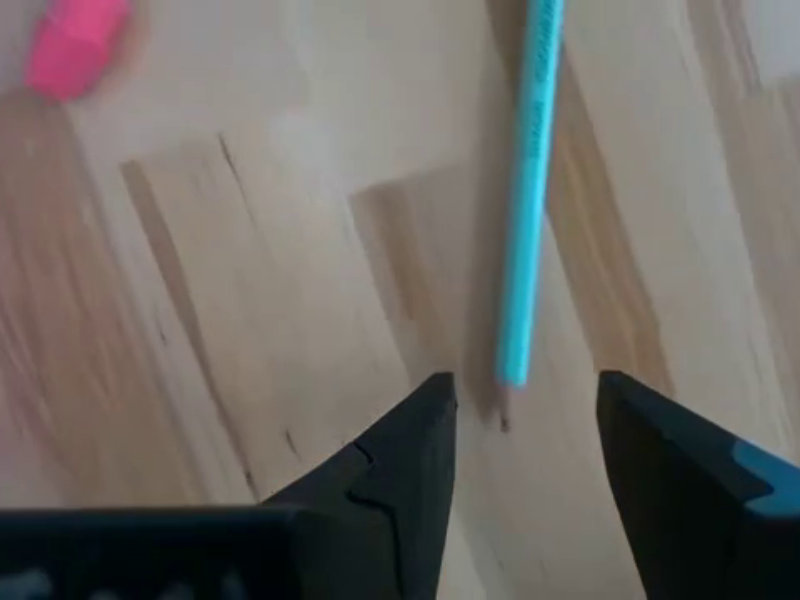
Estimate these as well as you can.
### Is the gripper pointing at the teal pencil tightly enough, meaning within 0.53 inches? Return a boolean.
false

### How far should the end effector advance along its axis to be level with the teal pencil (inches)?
~1.1 inches

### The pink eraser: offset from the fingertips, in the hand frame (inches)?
3.8 inches left, 2.6 inches up and 1.1 inches forward

